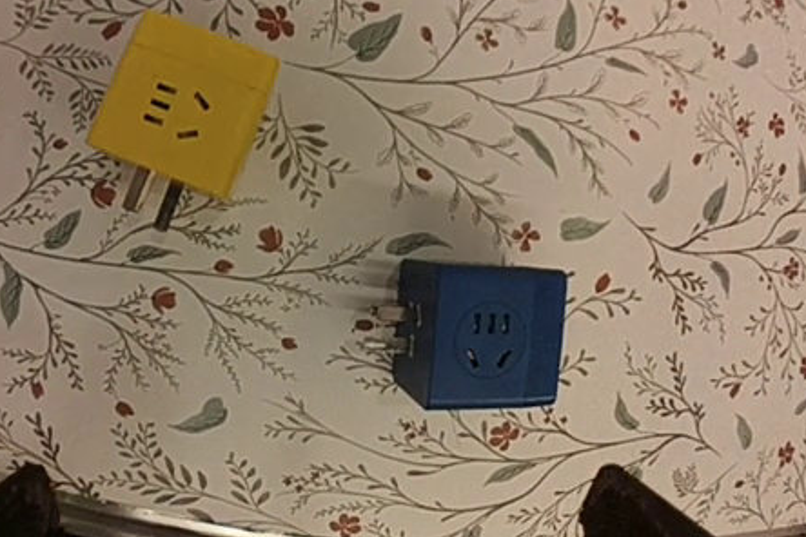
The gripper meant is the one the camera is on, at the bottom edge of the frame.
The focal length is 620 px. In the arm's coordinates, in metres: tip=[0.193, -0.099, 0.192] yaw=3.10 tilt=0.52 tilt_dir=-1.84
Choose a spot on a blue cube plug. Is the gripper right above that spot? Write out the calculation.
Blue cube plug: at (480, 329)
Where the gripper would land: (266, 336)
Error right in the picture ≈ 0.082 m
Error up in the picture ≈ 0.010 m
Picture right, in the arm's axes = (cos(yaw), sin(yaw)) = (cos(3.10), sin(3.10)) = (-0.999, 0.042)
Picture up, in the arm's axes = (-sin(yaw), cos(yaw)) = (-0.042, -0.999)
Move = error right × picture right + error up × picture up = 0.082 × (-0.999, 0.042) + 0.010 × (-0.042, -0.999) = (-0.082, -0.007) m
New position = tip + move = (0.193, -0.099) + (-0.082, -0.007) = (0.111, -0.106) m
Distance to move = √((-0.082)² + (-0.007)²) = 0.082 m
Lined up (within 0.02 m)? 0.082 ≥ 0.02, so no
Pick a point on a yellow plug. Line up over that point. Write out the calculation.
Yellow plug: at (182, 111)
Where the gripper would land: (266, 336)
Error right in the picture ≈ -0.035 m
Error up in the picture ≈ 0.093 m
Picture right, in the arm's axes = (cos(yaw), sin(yaw)) = (cos(3.10), sin(3.10)) = (-0.999, 0.042)
Picture up, in the arm's axes = (-sin(yaw), cos(yaw)) = (-0.042, -0.999)
Move = error right × picture right + error up × picture up = -0.035 × (-0.999, 0.042) + 0.093 × (-0.042, -0.999) = (0.031, -0.094) m
New position = tip + move = (0.193, -0.099) + (0.031, -0.094) = (0.224, -0.193) m
Distance to move = √(0.031² + (-0.094)²) = 0.099 m
Lined up to begin with (within 0.02 m)? 0.099 ≥ 0.02, so no
